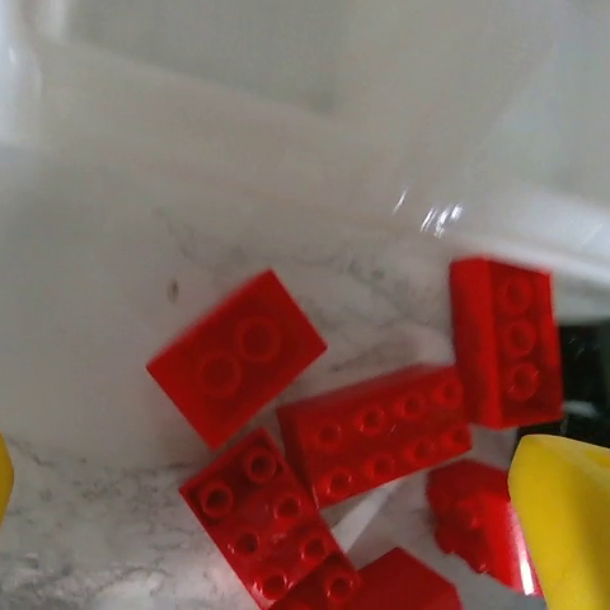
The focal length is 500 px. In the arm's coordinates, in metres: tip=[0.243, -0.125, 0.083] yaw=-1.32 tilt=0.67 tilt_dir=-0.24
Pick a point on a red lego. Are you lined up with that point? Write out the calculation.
Red lego: pixel (254, 342)
Going straight down, the gripper lands at: (198, 415)
Gap right in the picture: about 0.018 m
Gap up in the picture: about 0.021 m
Picture right, in the arm's axes = (cos(yaw), sin(yaw)) = (cos(-1.32), sin(-1.32)) = (0.248, -0.969)
Picture up, in the arm's axes = (-sin(yaw), cos(yaw)) = (0.969, 0.248)
Move = gap right * picture right + gap up * picture up = 0.018 * (0.248, -0.969) + 0.021 * (0.969, 0.248) = (0.025, -0.012) m
Target = tip + move = (0.243, -0.125) + (0.025, -0.012) = (0.268, -0.137) m
Length of the move = sqrt(0.025^2 + (-0.012)^2) = 0.028 m
Lined up (within 0.02 m)? 0.028 >= 0.02, so no
